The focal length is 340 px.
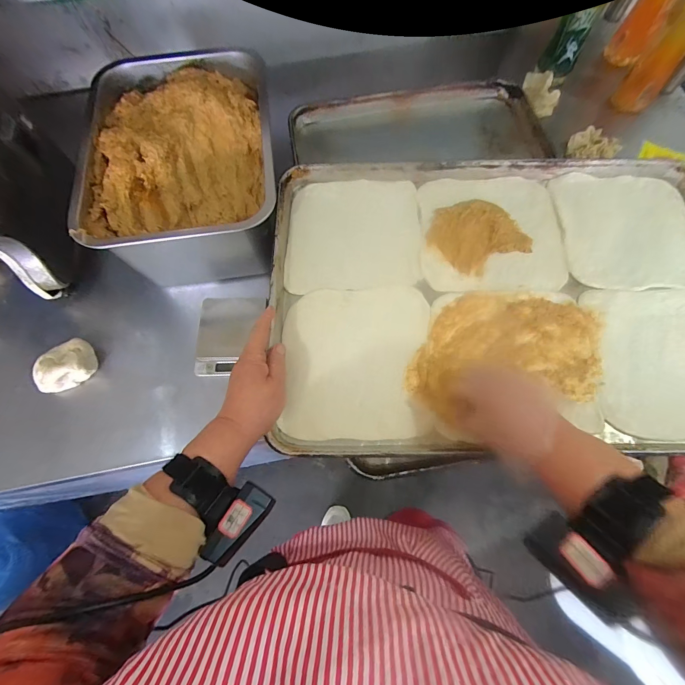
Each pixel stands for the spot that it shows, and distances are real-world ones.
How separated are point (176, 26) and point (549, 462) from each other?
1005mm

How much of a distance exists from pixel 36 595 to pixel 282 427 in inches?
9.00

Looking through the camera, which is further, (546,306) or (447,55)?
(447,55)

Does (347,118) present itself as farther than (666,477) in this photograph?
No

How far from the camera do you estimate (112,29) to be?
0.69m

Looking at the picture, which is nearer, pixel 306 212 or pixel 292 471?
pixel 306 212

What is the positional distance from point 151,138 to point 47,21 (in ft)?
1.44

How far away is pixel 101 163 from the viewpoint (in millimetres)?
494

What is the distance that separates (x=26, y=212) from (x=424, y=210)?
22.47 inches

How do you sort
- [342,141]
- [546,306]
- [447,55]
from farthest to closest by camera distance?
[447,55], [342,141], [546,306]

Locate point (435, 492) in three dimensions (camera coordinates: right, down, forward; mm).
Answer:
(330, 534, 1225)

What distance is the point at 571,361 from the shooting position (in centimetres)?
41.8

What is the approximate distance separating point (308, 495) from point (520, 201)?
1.08 metres

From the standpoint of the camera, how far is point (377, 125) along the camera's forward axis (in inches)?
23.20

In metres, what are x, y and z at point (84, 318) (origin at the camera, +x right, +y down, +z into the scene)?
(-0.445, -0.041, 0.591)

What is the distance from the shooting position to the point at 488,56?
842 mm

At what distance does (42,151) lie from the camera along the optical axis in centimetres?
55.2

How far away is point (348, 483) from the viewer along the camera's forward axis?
1.21 m

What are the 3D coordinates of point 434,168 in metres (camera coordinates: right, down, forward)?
(0.134, -0.253, 0.499)

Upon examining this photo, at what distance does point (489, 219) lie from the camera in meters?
0.46

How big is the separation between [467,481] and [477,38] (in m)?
1.26

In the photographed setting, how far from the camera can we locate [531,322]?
0.43 meters

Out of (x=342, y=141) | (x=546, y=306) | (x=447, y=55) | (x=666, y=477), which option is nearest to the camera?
(x=546, y=306)
